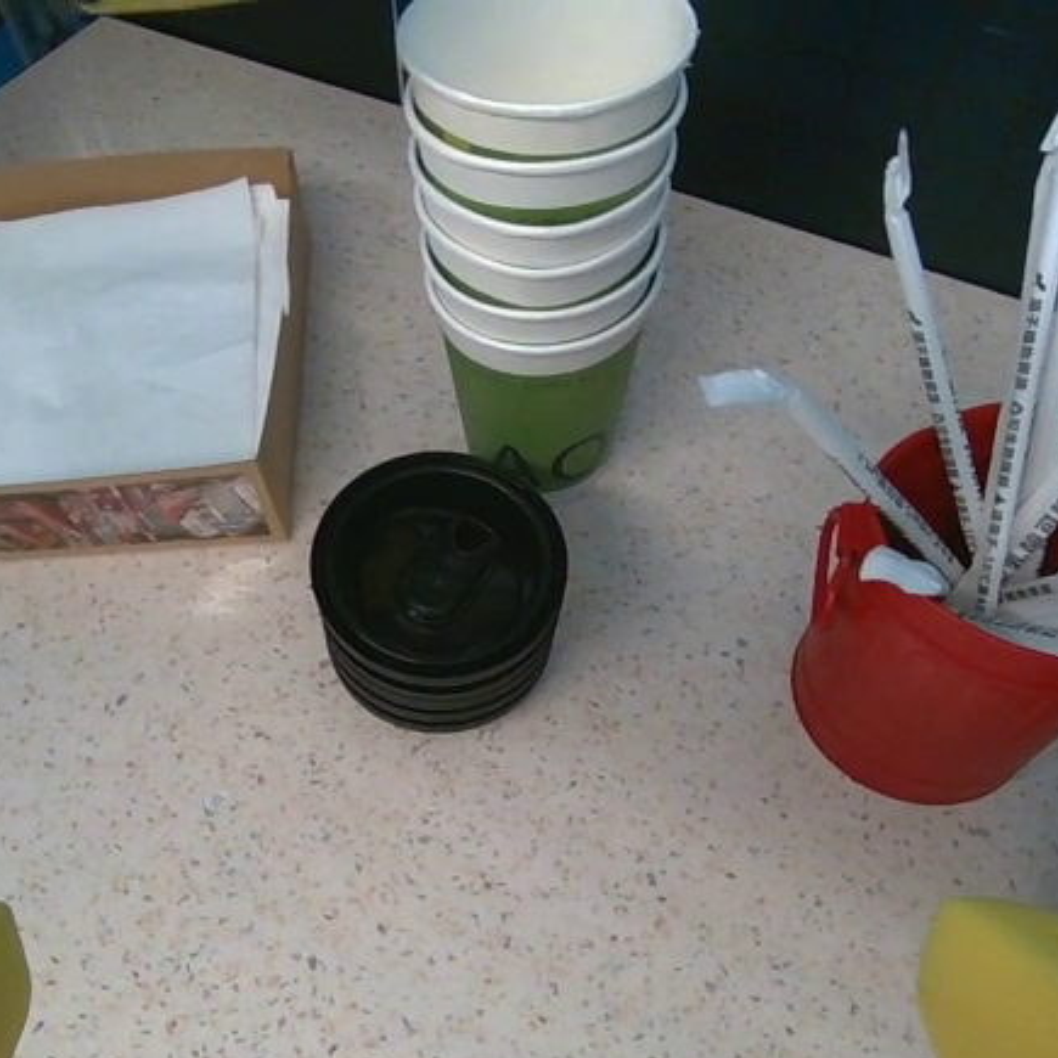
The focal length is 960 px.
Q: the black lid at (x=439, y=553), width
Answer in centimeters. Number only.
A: 9.1
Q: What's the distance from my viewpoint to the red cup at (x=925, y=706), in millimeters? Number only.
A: 297
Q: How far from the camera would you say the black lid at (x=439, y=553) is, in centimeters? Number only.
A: 35.5
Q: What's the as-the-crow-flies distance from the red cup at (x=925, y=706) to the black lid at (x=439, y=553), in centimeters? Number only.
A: 17.2
